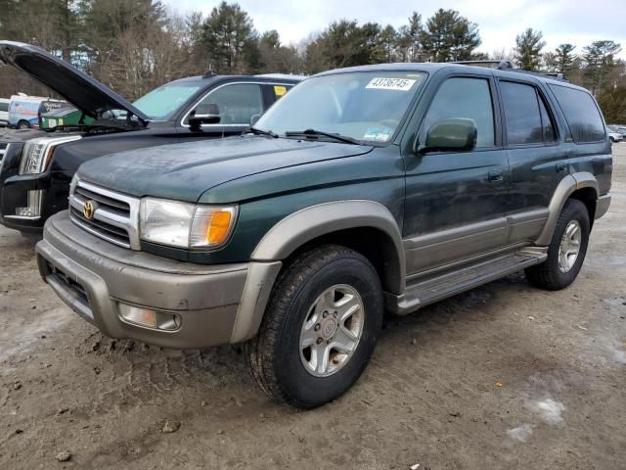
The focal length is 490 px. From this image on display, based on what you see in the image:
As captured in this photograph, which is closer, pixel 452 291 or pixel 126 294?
pixel 126 294

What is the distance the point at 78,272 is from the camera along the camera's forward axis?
2.42m

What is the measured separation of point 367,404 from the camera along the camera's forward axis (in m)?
2.76

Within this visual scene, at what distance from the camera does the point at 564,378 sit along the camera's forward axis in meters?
3.14

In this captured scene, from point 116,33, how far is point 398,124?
36091 mm

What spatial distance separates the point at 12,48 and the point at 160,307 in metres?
3.58

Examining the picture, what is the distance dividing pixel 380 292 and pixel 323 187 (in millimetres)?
772

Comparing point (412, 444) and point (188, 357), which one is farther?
point (188, 357)

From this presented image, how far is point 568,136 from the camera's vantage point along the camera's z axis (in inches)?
176

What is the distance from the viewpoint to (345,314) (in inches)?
108

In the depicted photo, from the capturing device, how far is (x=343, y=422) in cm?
260

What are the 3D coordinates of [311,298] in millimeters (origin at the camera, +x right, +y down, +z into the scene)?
(-7, 318, 2486)

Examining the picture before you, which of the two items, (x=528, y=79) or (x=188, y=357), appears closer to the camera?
(x=188, y=357)

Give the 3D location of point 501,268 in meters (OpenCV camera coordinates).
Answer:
(1.47, 0.26, 3.84)

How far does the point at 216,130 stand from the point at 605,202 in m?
4.29

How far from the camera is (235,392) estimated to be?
2838mm

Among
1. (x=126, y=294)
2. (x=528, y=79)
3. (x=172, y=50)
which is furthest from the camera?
(x=172, y=50)

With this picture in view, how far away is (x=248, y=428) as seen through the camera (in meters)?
2.52

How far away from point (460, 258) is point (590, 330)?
4.51 feet

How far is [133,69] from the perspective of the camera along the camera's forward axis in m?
25.7

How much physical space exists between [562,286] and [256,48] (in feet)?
157

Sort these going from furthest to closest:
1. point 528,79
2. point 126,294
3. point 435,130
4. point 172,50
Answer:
point 172,50, point 528,79, point 435,130, point 126,294

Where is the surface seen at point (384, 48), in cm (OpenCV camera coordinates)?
(750, -1944, 5138)
